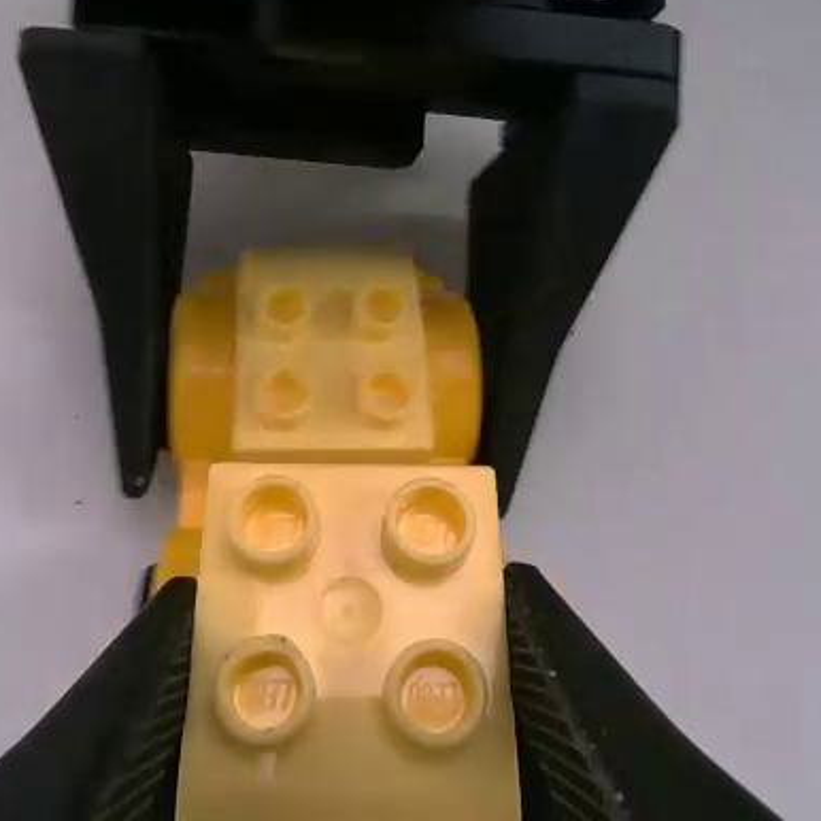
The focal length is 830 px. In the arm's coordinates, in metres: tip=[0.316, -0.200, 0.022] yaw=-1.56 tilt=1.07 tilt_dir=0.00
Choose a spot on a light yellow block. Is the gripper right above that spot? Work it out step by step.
Light yellow block: pixel (349, 617)
Going straight down, the gripper lands at: (350, 620)
Error right in the picture ≈ 0.000 m
Error up in the picture ≈ -0.004 m
Picture right, in the arm's axes = (cos(yaw), sin(yaw)) = (cos(-1.56), sin(-1.56)) = (0.011, -1.000)
Picture up, in the arm's axes = (-sin(yaw), cos(yaw)) = (1.000, 0.011)
Move = error right * picture right + error up * picture up = 0.000 * (0.011, -1.000) + (-0.004) * (1.000, 0.011) = (-0.004, 0.000) m
New position = tip + move = (0.316, -0.200) + (-0.004, 0.000) = (0.312, -0.200) m
Length of the move = sqrt((-0.004)^2 + 0.000^2) = 0.004 m
Lined up (within 0.02 m)? 0.004 < 0.02, so yes
